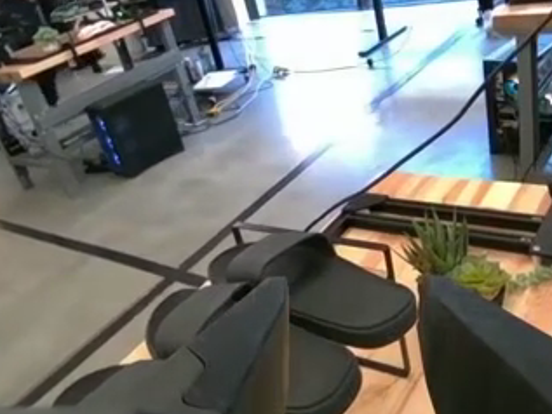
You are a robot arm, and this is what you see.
Q1. Looking at this photo, what's the depth of the point at 373,75? Roughly is fine.
A1. Approx. 4.2 m

Q2. What's the camera depth reading for the point at 310,216? Roughly is fine.
A2. Approx. 2.6 m

Q3. Which is at less depth: the point at 302,133 or the point at 511,355?
A3. The point at 511,355

Q4. What's the straight distance from the point at 122,79 over to the point at 511,355? Roughly is fine.
A4. Approx. 3.8 m

